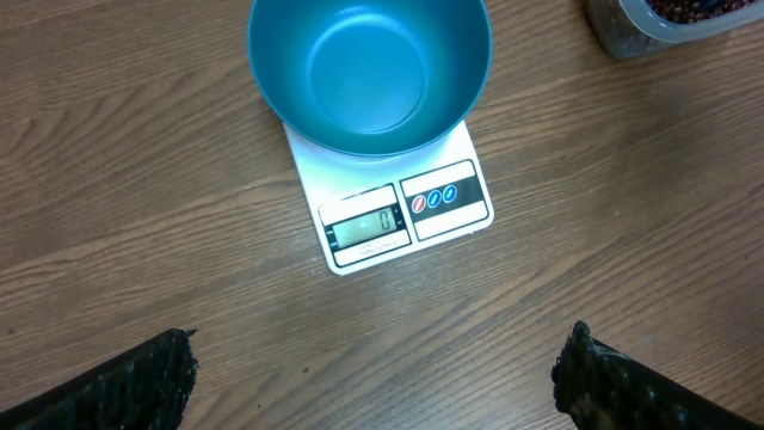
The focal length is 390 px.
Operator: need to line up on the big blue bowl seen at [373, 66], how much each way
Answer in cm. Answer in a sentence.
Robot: Go 0.9 centimetres to the left and 4.2 centimetres up.
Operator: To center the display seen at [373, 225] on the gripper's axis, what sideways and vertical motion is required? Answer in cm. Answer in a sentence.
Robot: The sideways and vertical offset from the gripper's axis to the display seen at [373, 225] is 0.8 centimetres to the left and 8.1 centimetres down.
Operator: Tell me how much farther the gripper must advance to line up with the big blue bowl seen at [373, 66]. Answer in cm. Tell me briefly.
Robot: 28.0 centimetres or so.
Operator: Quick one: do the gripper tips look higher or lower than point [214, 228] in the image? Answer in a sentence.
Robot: The gripper tips are lower in the image.
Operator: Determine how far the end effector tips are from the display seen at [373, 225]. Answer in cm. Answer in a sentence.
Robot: I estimate 23.9 centimetres.
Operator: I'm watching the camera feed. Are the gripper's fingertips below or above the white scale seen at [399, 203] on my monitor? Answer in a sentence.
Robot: The gripper's fingertips appear below the white scale seen at [399, 203] in the 2D image.
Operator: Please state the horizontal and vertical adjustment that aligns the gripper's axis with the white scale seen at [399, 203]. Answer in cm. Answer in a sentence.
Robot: To center the white scale seen at [399, 203] on the tool axis, the gripper moves 1.4 centimetres to the right and 6.6 centimetres down.
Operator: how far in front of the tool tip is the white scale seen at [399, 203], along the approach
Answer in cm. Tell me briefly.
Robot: The white scale seen at [399, 203]: 23.5 centimetres.
